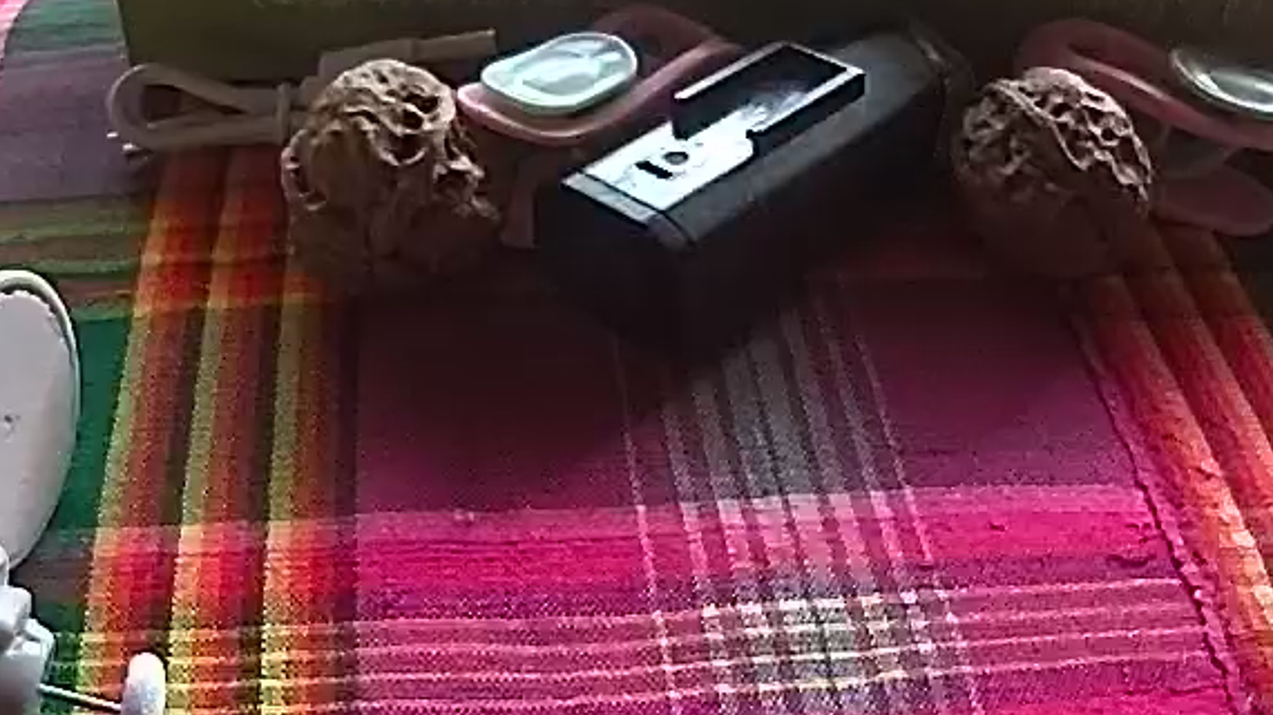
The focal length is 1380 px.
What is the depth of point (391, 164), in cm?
16.2
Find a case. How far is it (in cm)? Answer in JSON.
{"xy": [724, 204], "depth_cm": 16.3}
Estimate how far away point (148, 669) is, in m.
0.13
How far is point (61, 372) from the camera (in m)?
0.15
